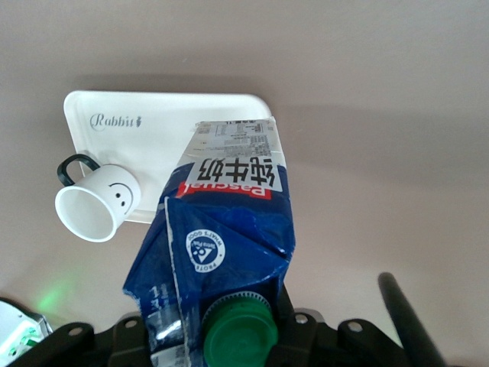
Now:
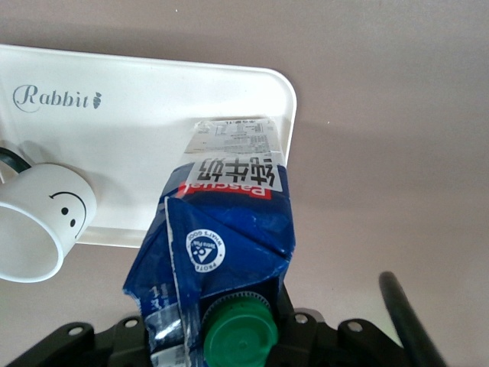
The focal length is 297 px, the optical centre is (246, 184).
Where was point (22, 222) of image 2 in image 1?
[93, 203]
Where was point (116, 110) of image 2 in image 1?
[151, 127]
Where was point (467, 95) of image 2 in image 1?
[410, 106]
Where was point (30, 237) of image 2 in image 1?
[98, 213]
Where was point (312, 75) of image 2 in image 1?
[282, 97]
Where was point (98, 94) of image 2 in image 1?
[139, 117]
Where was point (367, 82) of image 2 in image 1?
[325, 100]
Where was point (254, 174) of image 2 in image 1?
moved
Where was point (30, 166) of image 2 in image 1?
[99, 166]
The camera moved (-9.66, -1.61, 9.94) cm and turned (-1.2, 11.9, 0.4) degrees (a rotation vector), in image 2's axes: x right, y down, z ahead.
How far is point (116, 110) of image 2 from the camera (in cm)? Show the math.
In image 1: (151, 127)
Lens distortion: small
With the camera's turn undone = (151, 127) rotated by (1.2, -11.9, -0.4) degrees = (76, 116)
Parallax in x = 76 - 116 = -40 px
Pixels from centre = 76 - 246 = -170 px
Depth = (focal length * move right - pixels from centre * move ahead) / parallax = (297 * (-9.66) - (-170) * 9.94) / (-40) = (-2869.02 - (-1689.8)) / (-40) = -1179.22 / (-40) = 29.5 cm
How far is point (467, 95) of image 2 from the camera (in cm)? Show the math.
In image 1: (410, 106)
Lens distortion: small
With the camera's turn undone = (410, 106) rotated by (1.2, -11.9, -0.4) degrees = (337, 105)
Parallax in x = 337 - 467 = -130 px
Pixels from centre = 337 - 246 = 91 px
Depth = (focal length * move right - pixels from centre * move ahead) / parallax = (297 * (-9.66) - 91 * 9.94) / (-130) = (-2869.02 - 904.54) / (-130) = -3773.56 / (-130) = 29.0 cm
